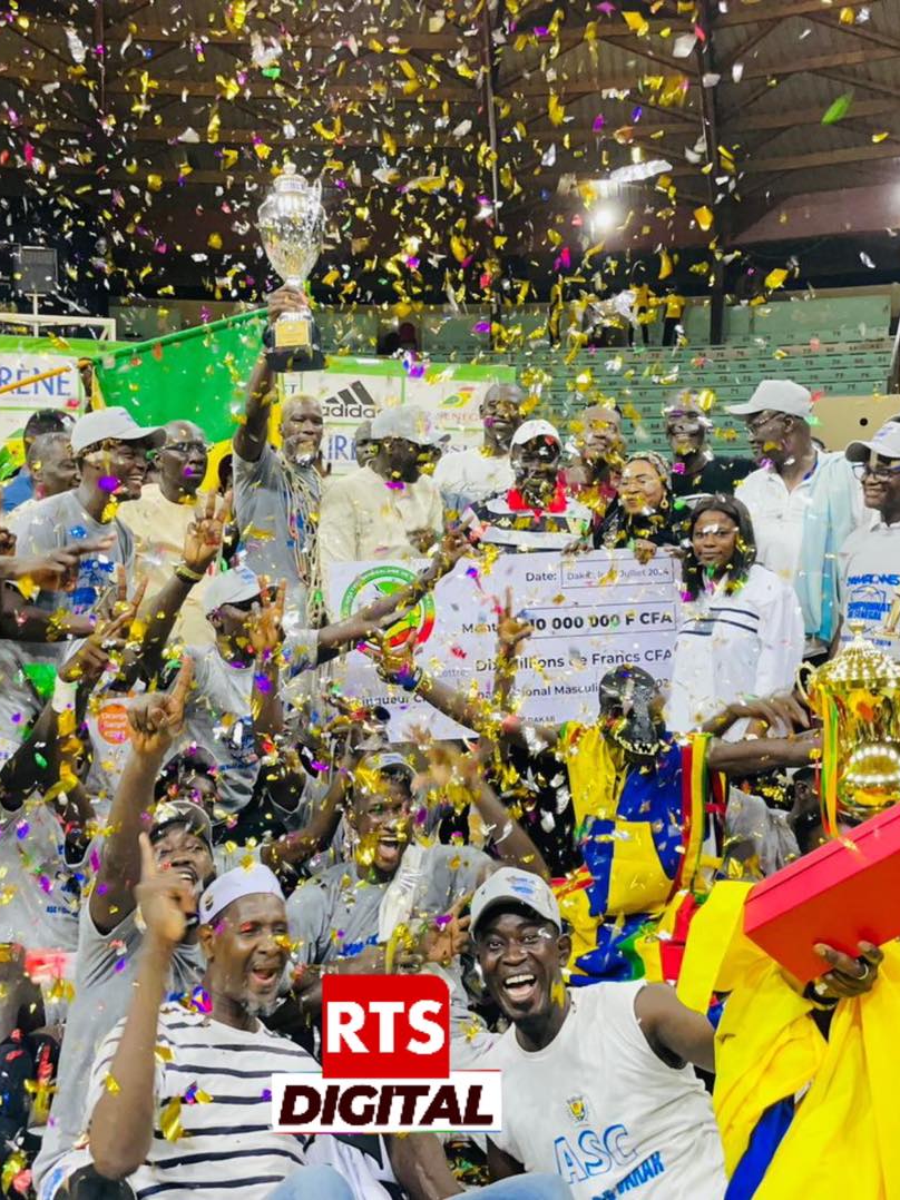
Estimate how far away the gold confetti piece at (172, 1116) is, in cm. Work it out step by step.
Opposite edges: (169, 1098), (173, 1142)
Physical span ~ 7.6 cm
Span in pixels = sqrt((173 - 169)**2 + (1142 - 1098)**2) = 44 px
Focal length ~ 1390 px
Depth = focal length * physical span / span in pixels = 1390 * 7.6 / 44 = 240.1 cm
